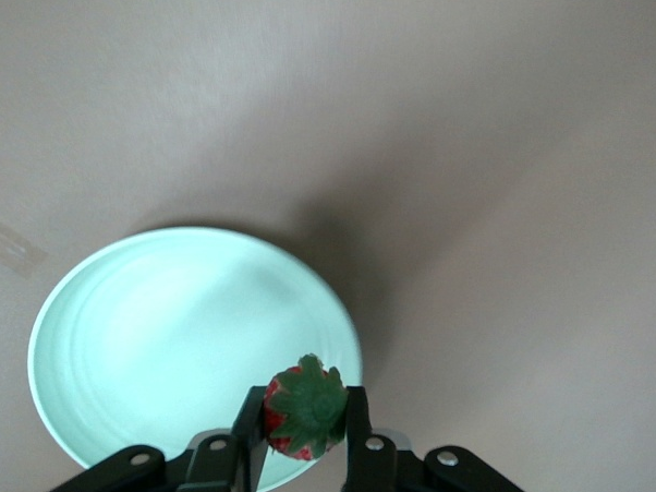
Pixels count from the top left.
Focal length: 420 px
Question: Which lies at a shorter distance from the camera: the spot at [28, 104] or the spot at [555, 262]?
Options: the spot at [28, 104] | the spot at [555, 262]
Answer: the spot at [28, 104]

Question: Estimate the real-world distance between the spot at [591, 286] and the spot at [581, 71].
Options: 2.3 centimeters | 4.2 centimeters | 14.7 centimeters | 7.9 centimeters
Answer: 14.7 centimeters

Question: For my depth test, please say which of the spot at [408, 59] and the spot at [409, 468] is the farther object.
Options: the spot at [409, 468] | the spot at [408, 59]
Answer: the spot at [408, 59]

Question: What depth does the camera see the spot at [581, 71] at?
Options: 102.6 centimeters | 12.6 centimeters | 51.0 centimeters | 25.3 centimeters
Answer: 25.3 centimeters

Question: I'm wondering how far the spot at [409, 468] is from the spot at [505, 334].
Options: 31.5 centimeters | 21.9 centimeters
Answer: 21.9 centimeters

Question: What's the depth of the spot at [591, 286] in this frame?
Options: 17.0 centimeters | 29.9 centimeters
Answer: 29.9 centimeters

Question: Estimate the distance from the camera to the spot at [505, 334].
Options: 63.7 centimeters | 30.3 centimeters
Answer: 30.3 centimeters

